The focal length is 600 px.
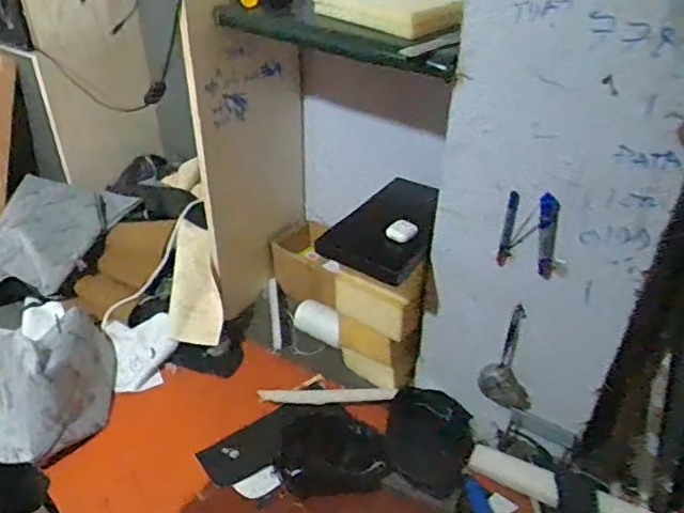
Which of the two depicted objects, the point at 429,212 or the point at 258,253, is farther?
the point at 258,253

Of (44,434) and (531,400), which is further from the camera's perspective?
(531,400)

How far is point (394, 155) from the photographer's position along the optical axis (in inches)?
50.88

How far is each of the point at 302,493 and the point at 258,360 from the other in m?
0.351

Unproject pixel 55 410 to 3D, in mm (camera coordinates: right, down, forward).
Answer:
(-504, 271, 1051)

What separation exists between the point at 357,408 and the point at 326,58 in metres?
0.708

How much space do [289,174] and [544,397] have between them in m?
0.739

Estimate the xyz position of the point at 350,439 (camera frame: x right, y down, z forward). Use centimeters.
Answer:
(1.5, 34.6, 113.0)

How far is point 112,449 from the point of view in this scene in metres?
1.101

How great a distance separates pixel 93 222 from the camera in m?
1.441

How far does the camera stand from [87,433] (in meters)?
1.105

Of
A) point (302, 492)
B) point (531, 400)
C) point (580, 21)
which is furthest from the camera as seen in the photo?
point (531, 400)

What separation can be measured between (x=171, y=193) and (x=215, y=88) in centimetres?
42.8

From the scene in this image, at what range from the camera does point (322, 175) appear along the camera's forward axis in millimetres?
1451

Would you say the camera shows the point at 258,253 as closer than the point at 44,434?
No

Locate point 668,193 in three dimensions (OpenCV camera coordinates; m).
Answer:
(0.473, -0.091, 0.868)

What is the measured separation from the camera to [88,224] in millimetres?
1435

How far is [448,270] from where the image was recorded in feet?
3.509

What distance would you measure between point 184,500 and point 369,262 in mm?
531

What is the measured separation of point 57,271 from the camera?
4.395 ft

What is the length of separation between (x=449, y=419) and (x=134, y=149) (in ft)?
3.464

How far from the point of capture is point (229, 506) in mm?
1033

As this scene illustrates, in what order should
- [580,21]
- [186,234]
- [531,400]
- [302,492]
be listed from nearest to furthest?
1. [580,21]
2. [302,492]
3. [531,400]
4. [186,234]
